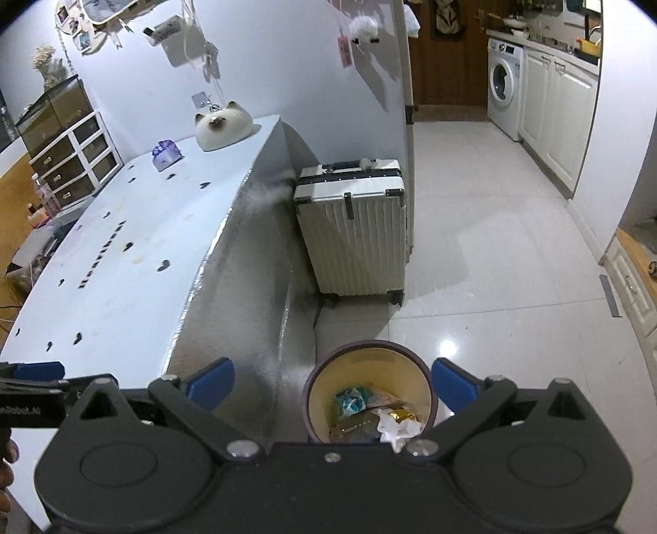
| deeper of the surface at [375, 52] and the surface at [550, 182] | surface at [550, 182] |
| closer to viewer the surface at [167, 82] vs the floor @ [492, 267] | surface at [167, 82] |
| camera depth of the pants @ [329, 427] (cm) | No pants in view. |
